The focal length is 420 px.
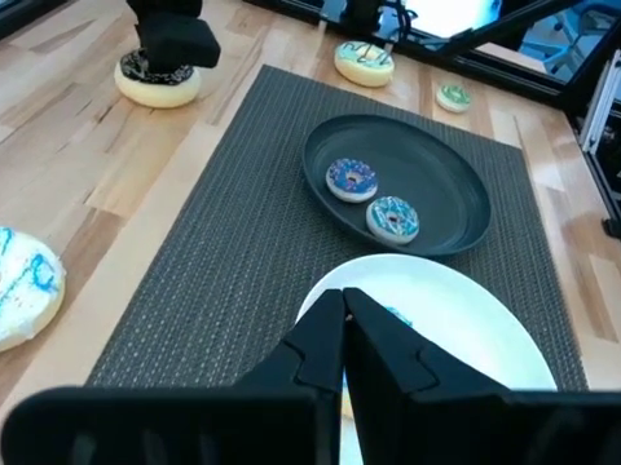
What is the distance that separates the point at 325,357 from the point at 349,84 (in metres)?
0.542

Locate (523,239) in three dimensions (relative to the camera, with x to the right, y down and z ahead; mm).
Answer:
(223, 7, 440)

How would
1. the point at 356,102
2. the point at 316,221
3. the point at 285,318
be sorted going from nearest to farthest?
the point at 285,318 → the point at 316,221 → the point at 356,102

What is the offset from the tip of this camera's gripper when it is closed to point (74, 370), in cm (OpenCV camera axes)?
(-15.1, 6.3, 13.9)

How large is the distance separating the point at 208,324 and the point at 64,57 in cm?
35.5

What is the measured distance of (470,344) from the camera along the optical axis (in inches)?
12.81

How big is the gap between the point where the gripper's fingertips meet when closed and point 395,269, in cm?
24.0

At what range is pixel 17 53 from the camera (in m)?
0.431

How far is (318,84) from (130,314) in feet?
1.256

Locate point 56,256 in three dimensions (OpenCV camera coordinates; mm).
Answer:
(-181, 17, 294)

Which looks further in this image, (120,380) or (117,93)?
(117,93)

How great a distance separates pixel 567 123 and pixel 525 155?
0.562 ft

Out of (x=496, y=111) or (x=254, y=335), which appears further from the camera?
(x=496, y=111)

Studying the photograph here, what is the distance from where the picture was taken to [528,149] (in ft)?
1.873

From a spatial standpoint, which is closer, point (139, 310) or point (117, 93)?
point (139, 310)

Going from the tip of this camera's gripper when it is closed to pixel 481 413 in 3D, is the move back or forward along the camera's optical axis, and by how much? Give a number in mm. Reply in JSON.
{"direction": "back", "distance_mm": 71}

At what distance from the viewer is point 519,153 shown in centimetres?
55.9

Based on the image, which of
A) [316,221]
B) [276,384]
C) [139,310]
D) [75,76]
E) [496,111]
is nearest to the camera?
[276,384]

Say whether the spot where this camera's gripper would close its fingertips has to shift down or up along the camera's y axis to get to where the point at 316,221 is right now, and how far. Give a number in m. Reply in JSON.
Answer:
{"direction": "up", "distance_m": 0.030}

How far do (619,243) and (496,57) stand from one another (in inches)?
15.11

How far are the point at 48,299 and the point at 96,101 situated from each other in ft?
0.796

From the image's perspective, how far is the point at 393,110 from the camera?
547 millimetres

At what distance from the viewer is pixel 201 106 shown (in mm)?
451

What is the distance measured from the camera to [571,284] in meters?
0.412

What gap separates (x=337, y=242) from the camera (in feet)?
1.213

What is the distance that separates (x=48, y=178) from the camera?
1.105 feet

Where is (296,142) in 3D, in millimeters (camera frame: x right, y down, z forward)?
(-15, -96, 450)
